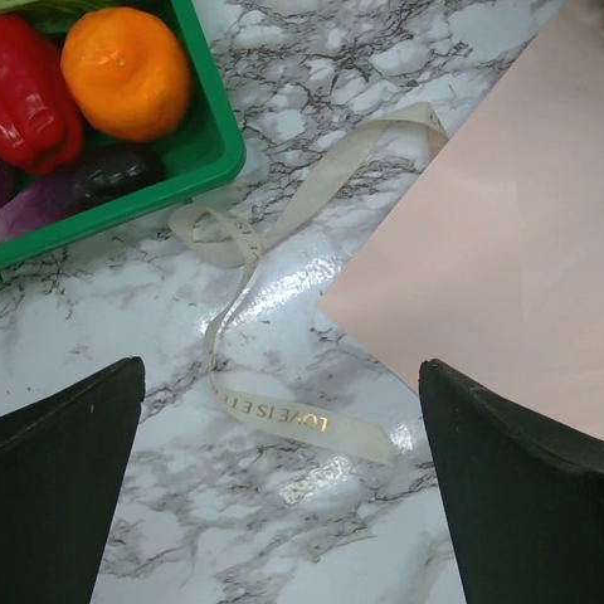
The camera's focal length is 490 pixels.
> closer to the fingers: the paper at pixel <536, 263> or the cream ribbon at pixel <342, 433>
cream ribbon
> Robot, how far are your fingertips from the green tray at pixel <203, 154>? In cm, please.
24.2
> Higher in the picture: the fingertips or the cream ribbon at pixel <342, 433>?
the fingertips
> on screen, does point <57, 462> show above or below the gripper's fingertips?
below
